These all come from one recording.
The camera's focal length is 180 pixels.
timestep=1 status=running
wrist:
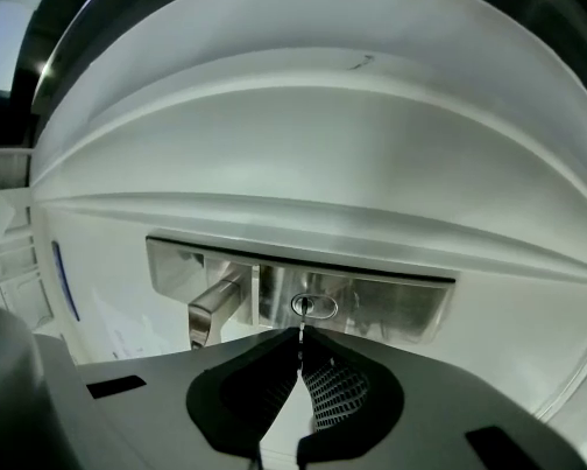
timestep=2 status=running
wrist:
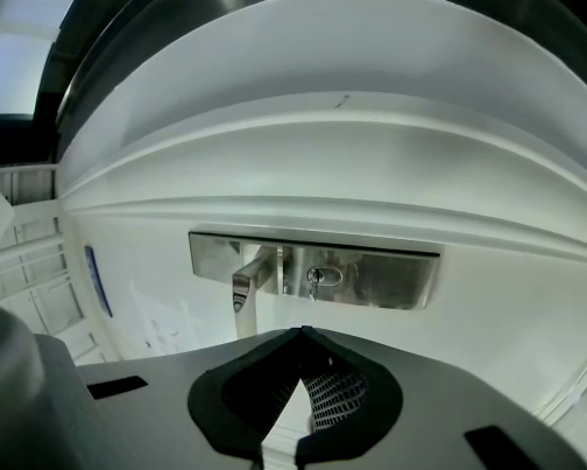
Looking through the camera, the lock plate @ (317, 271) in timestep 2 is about 19cm away.
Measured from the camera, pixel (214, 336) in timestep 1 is 11cm away.
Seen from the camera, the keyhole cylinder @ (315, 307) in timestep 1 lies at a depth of 14cm.
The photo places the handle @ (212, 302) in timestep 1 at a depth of 11cm.
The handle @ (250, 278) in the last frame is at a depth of 17cm.
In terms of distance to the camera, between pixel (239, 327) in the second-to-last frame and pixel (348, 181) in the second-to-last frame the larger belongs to pixel (239, 327) in the second-to-last frame.
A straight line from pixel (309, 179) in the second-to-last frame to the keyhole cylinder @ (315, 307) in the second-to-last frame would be 10cm long.
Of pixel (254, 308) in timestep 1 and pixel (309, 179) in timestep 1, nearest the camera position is pixel (309, 179) in timestep 1.
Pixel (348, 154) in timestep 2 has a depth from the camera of 13cm.
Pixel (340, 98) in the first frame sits 7cm from the camera.
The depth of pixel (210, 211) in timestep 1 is 12cm.
